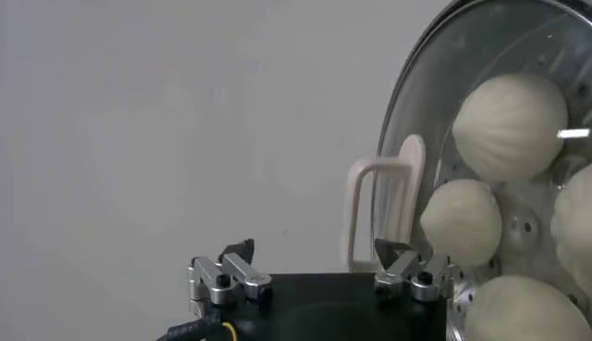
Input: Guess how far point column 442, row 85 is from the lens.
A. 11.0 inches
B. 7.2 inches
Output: A
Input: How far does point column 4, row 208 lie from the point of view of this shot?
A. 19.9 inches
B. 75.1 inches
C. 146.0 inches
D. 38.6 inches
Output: A
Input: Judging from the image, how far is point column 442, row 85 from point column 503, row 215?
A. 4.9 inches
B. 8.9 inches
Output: A
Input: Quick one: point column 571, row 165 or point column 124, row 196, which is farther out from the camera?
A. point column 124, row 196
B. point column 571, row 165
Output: A
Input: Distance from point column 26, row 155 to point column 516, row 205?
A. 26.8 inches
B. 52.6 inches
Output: A
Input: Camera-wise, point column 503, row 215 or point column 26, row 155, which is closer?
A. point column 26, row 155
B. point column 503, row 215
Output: B
